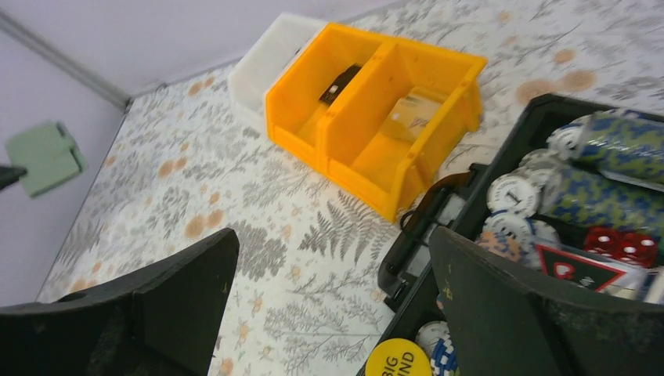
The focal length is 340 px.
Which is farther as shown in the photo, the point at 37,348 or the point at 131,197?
the point at 131,197

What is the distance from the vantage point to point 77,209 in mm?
753

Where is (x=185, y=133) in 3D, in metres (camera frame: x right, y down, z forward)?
(-0.296, -0.115, 0.666)

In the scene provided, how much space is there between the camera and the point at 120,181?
701 mm

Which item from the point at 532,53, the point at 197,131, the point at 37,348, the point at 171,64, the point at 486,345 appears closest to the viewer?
the point at 37,348

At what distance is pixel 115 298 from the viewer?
72 millimetres

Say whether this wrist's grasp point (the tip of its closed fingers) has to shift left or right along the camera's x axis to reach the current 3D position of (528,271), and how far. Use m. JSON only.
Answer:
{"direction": "right", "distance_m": 0.054}

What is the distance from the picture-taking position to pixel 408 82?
433 millimetres

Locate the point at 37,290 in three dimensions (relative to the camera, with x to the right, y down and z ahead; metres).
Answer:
(-0.646, 0.213, 0.726)

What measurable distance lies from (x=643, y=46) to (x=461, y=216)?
0.268 meters

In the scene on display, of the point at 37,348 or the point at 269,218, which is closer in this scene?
the point at 37,348

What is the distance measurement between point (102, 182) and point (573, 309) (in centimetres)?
87.6

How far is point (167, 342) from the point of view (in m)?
0.088

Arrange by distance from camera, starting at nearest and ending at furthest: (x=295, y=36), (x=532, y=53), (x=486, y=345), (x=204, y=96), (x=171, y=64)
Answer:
(x=486, y=345)
(x=532, y=53)
(x=295, y=36)
(x=204, y=96)
(x=171, y=64)

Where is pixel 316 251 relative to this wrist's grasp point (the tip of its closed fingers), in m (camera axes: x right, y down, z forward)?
(-0.021, 0.053, 0.260)

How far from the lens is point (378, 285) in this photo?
33.3cm

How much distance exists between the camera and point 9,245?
0.694 metres

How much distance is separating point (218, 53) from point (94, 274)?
49.8 cm

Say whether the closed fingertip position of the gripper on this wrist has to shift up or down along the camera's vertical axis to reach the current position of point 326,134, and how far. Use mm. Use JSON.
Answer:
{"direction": "up", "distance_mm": 83}

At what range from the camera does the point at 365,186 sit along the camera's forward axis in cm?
36.4

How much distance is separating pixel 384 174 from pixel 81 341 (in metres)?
0.369

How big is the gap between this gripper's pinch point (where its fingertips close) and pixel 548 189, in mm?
198

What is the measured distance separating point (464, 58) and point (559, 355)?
0.331m

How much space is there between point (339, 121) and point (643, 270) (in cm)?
28.9

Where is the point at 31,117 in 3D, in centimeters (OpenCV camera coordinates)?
(-67.2, -16.6, 74.2)

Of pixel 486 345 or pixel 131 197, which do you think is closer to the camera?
pixel 486 345

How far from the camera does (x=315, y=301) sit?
37.9 cm
